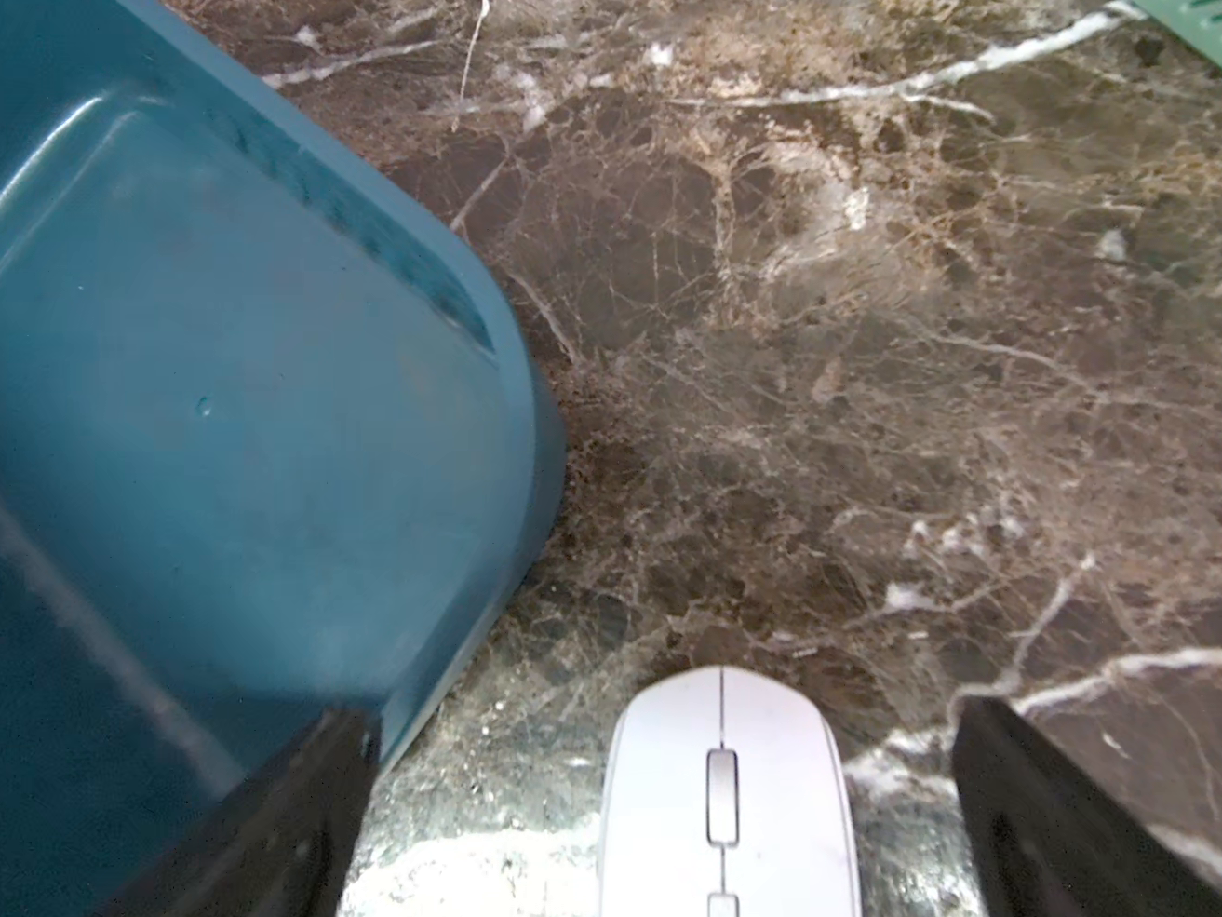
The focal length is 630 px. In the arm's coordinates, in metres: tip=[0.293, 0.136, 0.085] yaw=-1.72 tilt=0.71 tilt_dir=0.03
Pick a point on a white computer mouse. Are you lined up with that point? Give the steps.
White computer mouse: pixel (726, 828)
Going straight down, the gripper lands at: (693, 669)
Gap right in the image ≈ 0.007 m
Gap up in the image ≈ -0.028 m
Image right, in the arm's axes = (cos(yaw), sin(yaw)) = (cos(-1.72), sin(-1.72)) = (-0.149, -0.989)
Image up, in the arm's axes = (-sin(yaw), cos(yaw)) = (0.989, -0.149)
Move = gap right * image right + gap up * image up = 0.007 * (-0.149, -0.989) + (-0.028) * (0.989, -0.149) = (-0.029, -0.003) m
Target = tip + move = (0.293, 0.136) + (-0.029, -0.003) = (0.264, 0.133) m
Distance to move = sqrt((-0.029)^2 + (-0.003)^2) = 0.029 m
Lined up (within 0.02 m)? 0.029 >= 0.02, so no
